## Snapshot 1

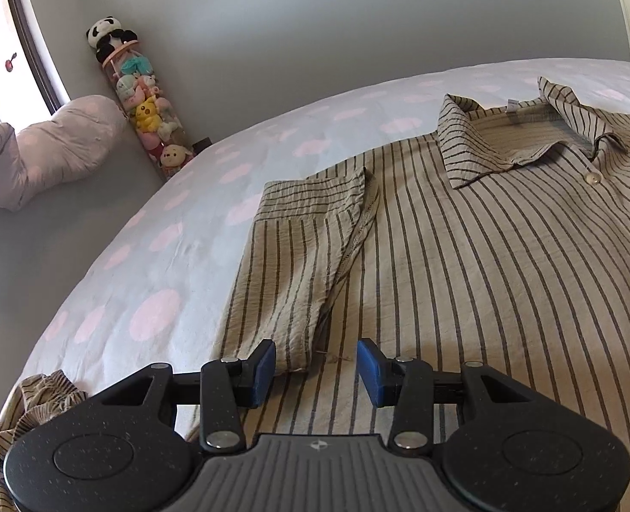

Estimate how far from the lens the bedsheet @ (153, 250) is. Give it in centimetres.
The bedsheet @ (153, 250) sits 41.5cm from the camera.

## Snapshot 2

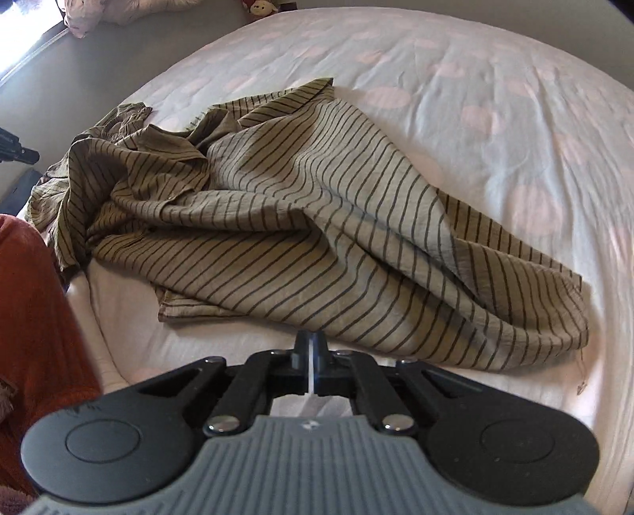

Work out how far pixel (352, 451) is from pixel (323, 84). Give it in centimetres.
In the real scene, pixel (352, 451) and pixel (323, 84) are separated by 45.5cm, point to point.

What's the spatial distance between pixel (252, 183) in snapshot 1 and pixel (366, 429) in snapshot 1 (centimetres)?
Measured in 3D, the distance from pixel (252, 183) in snapshot 1 to pixel (366, 429) in snapshot 1 is 39.0cm.

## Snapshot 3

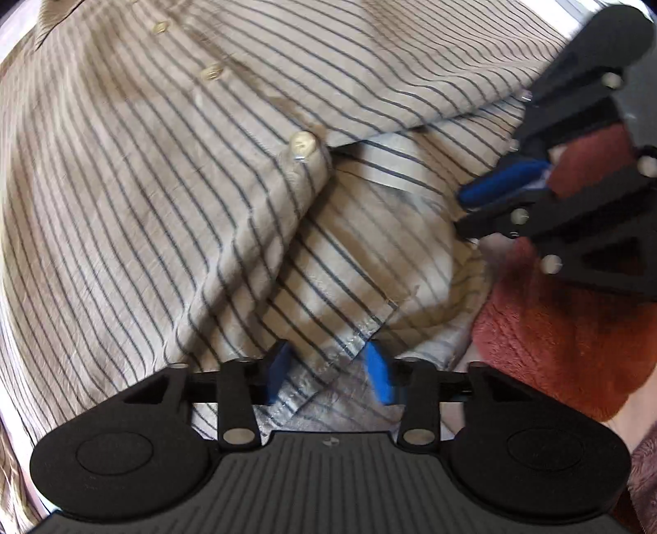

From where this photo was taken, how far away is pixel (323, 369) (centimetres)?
In camera coordinates, pixel (323, 369) has a depth of 15.0cm.

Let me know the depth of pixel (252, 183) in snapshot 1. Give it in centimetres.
The image puts pixel (252, 183) in snapshot 1 at a depth of 45.4cm.

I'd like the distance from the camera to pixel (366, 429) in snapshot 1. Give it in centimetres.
The depth of pixel (366, 429) in snapshot 1 is 13.1cm.

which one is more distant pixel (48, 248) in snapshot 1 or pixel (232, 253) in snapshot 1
Between pixel (48, 248) in snapshot 1 and pixel (232, 253) in snapshot 1, the object deeper in the scene is pixel (48, 248) in snapshot 1.

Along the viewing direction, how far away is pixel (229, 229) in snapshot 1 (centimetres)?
The distance between the camera and pixel (229, 229) in snapshot 1 comes out to 35.7cm.

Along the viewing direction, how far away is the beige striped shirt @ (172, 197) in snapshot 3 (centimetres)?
The beige striped shirt @ (172, 197) in snapshot 3 has a depth from the camera of 15.5cm.

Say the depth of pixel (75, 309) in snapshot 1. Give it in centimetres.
Pixel (75, 309) in snapshot 1 appears at a camera distance of 39.7cm.

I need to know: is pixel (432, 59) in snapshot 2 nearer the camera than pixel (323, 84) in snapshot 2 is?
no

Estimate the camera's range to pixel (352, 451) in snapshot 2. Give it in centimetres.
The distance between the camera and pixel (352, 451) in snapshot 2 comes out to 4.8cm.

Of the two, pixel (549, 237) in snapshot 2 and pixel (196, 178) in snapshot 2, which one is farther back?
Of the two, pixel (549, 237) in snapshot 2 and pixel (196, 178) in snapshot 2, the farther is pixel (196, 178) in snapshot 2.

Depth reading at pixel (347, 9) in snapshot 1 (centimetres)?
From the look of it, pixel (347, 9) in snapshot 1 is 133.7cm from the camera.

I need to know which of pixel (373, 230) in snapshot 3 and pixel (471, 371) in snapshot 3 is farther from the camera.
Between pixel (471, 371) in snapshot 3 and pixel (373, 230) in snapshot 3, the one that lies farther from the camera is pixel (373, 230) in snapshot 3.

